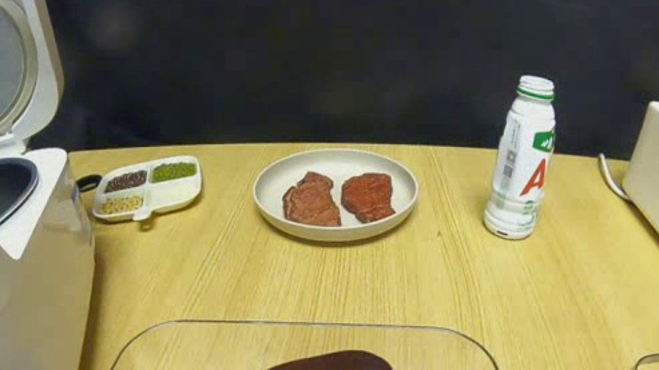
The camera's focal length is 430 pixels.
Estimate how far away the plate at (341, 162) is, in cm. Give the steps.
True size: about 21.4 cm
Opposite edges: (254, 195), (417, 195)
Size in pixels = 417 - 254 = 163 px
Distance from the camera = focal length * true size / size in pixels = 430 * 21.4 / 163 = 56.5 cm
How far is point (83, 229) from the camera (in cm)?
39.9
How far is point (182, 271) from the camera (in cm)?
47.6
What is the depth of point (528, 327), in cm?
33.5
